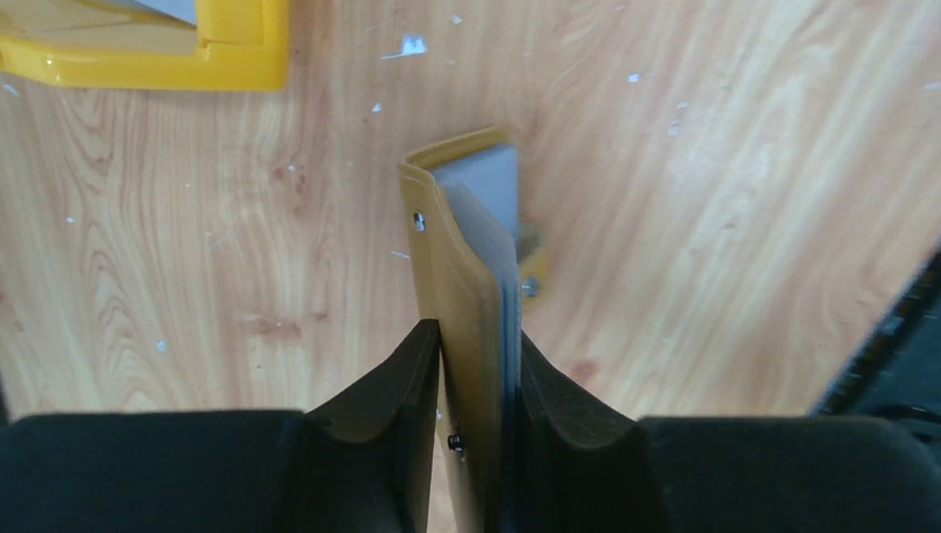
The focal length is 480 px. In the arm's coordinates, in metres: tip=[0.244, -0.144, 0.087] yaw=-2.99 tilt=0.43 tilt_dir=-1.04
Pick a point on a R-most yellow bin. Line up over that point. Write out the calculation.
R-most yellow bin: pixel (77, 43)
Where the gripper would land: (507, 236)
Gap right in the image ≈ -0.115 m
Gap up in the image ≈ 0.079 m
Image right, in the arm's axes = (cos(yaw), sin(yaw)) = (cos(-2.99), sin(-2.99)) = (-0.989, -0.151)
Image up, in the arm's axes = (-sin(yaw), cos(yaw)) = (0.151, -0.989)
Move = gap right × image right + gap up × image up = -0.115 × (-0.989, -0.151) + 0.079 × (0.151, -0.989) = (0.126, -0.061) m
New position = tip + move = (0.244, -0.144) + (0.126, -0.061) = (0.370, -0.205) m
Length of the move = √(0.126² + (-0.061)²) = 0.140 m
Lined up before the move (within 0.02 m)? 0.140 ≥ 0.02, so no
